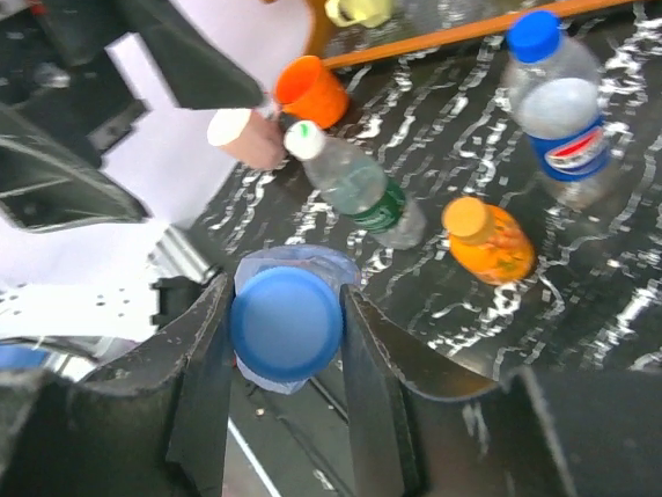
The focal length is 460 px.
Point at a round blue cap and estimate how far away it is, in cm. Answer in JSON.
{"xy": [285, 319], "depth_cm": 12.3}
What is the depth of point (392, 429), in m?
0.066
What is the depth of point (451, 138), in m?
0.581
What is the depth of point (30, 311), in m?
0.500
